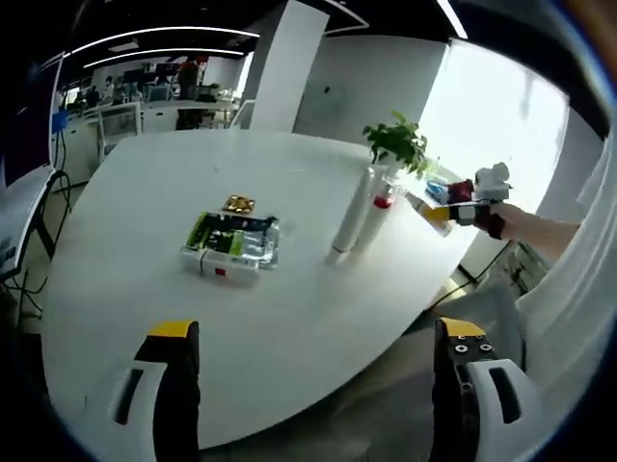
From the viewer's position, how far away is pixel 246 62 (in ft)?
12.423

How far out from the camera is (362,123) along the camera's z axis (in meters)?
2.665

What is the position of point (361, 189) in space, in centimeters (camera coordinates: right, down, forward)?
(6.7, -5.9, 27.7)

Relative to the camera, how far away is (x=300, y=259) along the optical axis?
35.3 cm

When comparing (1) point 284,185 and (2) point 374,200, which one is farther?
(1) point 284,185

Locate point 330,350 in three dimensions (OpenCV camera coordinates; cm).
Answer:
(2.2, 15.5, 23.1)

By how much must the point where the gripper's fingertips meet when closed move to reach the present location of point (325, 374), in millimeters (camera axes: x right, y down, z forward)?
(18, 123, 78)

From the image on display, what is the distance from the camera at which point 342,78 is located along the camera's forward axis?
2624 millimetres

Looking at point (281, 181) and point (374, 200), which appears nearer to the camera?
point (374, 200)

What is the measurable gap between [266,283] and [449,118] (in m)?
2.663

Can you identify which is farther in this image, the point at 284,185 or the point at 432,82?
the point at 432,82

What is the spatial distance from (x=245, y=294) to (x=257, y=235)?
0.126 m

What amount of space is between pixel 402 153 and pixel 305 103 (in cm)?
314.0

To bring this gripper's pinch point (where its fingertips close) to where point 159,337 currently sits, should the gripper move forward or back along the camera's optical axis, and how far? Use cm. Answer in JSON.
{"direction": "back", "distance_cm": 5.9}

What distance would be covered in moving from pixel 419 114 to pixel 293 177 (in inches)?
94.06

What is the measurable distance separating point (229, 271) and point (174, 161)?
1.661 ft

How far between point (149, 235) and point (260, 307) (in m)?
0.243

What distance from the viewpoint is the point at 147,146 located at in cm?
57.5

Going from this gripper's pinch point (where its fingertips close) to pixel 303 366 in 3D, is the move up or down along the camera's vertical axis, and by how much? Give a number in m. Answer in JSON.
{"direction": "down", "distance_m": 0.112}

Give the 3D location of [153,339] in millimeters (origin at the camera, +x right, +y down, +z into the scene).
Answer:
(-73, 50, 62)

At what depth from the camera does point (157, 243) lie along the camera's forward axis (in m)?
0.275

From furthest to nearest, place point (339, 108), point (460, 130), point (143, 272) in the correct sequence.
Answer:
point (339, 108)
point (460, 130)
point (143, 272)

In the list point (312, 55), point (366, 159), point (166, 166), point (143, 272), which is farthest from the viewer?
point (312, 55)

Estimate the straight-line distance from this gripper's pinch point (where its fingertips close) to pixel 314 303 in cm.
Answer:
17.2

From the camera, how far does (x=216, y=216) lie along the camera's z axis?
372 mm

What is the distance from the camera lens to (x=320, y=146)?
1.110 m

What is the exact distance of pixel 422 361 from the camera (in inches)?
8.98
